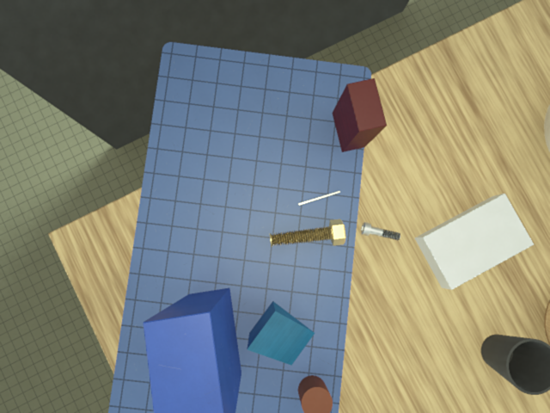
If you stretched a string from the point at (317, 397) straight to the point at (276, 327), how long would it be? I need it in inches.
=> 4.3 inches
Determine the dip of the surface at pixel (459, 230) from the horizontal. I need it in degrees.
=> 0°
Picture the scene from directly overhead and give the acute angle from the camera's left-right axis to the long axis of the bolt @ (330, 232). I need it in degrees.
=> 7°
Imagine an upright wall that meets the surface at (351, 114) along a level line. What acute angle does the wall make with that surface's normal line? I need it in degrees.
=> 89°
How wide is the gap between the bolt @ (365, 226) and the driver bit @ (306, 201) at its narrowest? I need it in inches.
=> 2.1 inches
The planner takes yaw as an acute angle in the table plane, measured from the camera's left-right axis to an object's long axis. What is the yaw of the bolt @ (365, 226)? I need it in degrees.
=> 13°
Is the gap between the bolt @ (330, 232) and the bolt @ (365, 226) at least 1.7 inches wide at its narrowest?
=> nope
